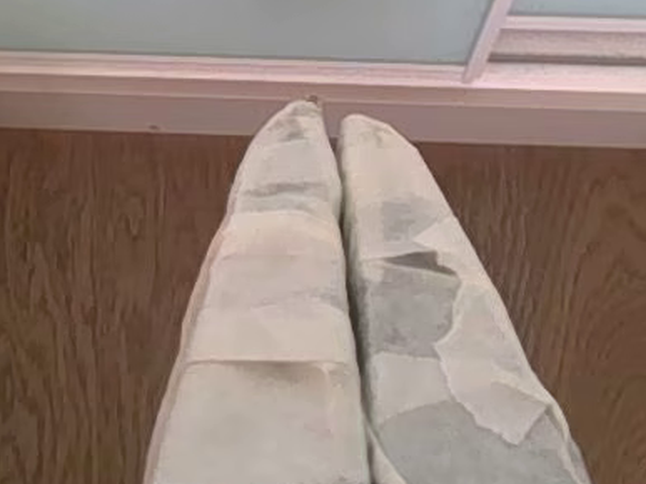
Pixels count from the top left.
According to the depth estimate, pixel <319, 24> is 686 millimeters from the camera.
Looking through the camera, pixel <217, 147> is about 791 millimeters away.
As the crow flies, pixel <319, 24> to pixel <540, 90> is 168 millimeters.
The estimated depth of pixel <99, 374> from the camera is 727 millimeters.
